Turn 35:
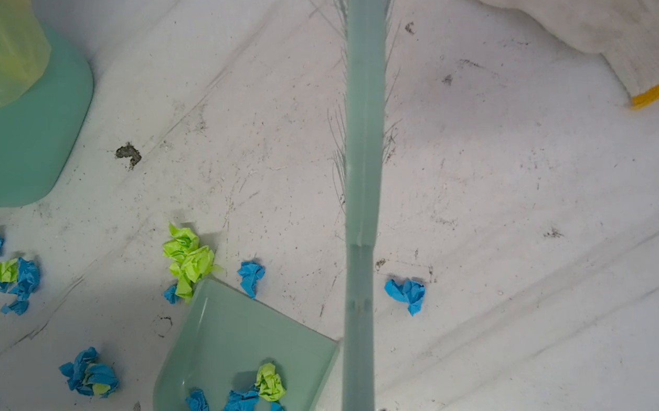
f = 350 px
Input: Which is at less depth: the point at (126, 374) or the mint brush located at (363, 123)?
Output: The mint brush located at (363, 123).
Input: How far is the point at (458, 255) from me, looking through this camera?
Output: 28.2 cm.
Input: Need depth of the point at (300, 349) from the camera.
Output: 31.0 cm.
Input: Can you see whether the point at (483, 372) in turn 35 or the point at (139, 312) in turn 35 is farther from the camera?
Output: The point at (139, 312) in turn 35.
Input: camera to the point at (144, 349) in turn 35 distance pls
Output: 35.6 cm.
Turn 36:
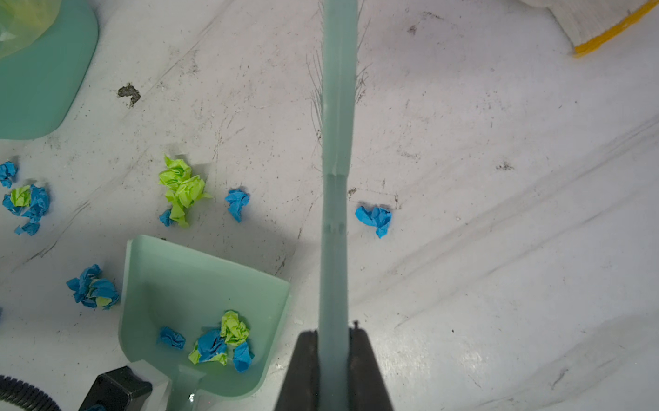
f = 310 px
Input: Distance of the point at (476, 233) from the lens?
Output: 28.3 cm.
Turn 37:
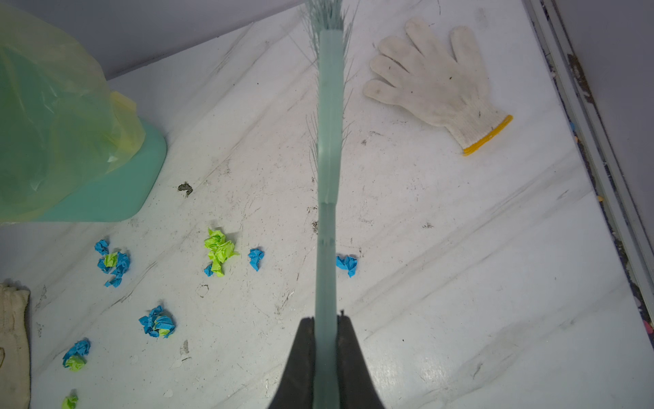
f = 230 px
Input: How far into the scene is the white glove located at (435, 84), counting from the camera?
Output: 33.4 cm.
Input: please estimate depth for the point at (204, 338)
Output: 36.3 cm.
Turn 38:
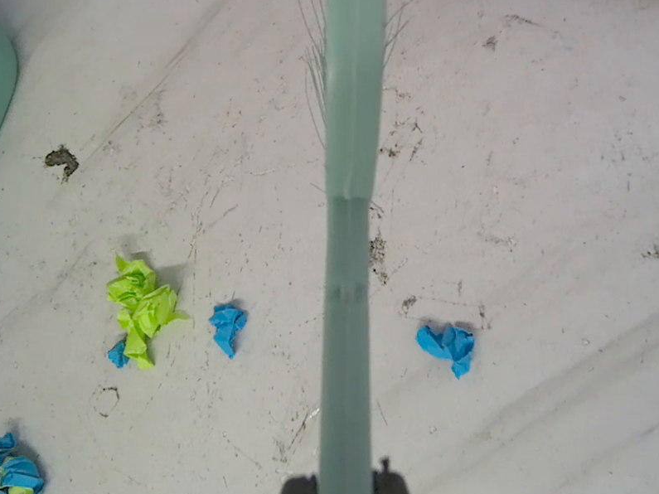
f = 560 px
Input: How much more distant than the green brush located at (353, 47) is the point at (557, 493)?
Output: 22.5 cm.
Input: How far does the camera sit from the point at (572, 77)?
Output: 31.6 cm.
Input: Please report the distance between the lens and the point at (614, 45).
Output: 31.0 cm.
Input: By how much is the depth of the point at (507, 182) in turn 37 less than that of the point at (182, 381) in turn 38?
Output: 8.8 cm.
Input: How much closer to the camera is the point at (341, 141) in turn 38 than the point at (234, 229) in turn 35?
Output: 24.6 cm.
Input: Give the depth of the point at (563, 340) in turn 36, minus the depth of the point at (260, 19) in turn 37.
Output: -17.0 cm.
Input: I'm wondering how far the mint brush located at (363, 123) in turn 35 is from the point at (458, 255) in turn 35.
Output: 22.0 cm.
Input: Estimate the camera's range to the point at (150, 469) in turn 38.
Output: 39.3 cm.
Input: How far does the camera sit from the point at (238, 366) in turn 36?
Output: 33.0 cm.
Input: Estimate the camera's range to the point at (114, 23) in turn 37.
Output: 42.9 cm.
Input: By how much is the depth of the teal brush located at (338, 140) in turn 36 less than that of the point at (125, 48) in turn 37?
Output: 38.0 cm.
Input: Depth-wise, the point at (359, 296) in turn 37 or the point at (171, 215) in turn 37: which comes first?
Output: The point at (359, 296) in turn 37.
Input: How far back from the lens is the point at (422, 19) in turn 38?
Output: 34.5 cm.
